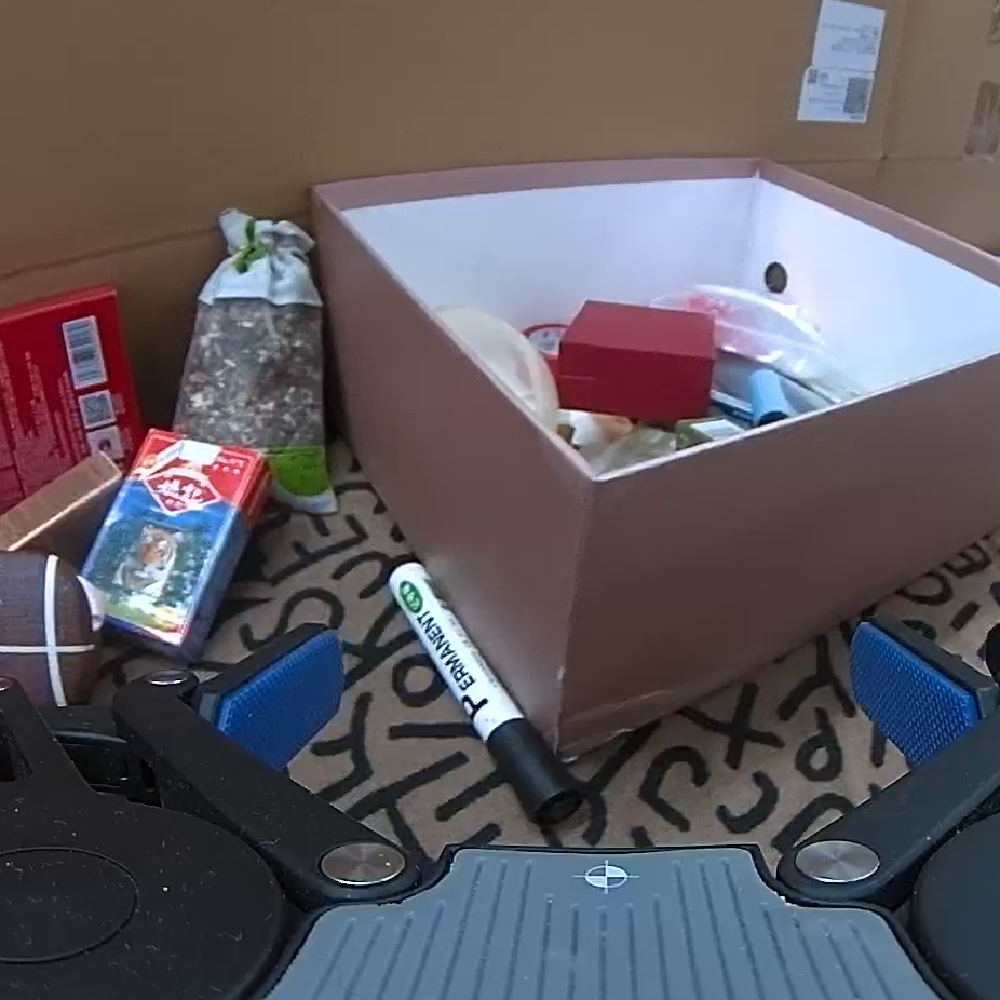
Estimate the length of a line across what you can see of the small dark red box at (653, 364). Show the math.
Real span ≈ 6.8 cm
Endpoints: (558, 354), (710, 371)
Span in pixels = √((710 - 558)² + (371 - 354)²) = 153 px
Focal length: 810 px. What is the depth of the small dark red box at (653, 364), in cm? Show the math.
Distance = focal length · real span / span in pixels = 810 · 6.8 / 153 = 36.0 cm
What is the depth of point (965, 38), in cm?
59.1
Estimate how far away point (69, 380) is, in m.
0.301
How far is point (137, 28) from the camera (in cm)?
28.0
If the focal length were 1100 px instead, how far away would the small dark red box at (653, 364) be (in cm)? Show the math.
Distance = focal length · real span / span in pixels = 1100 · 6.8 / 153 = 48.9 cm
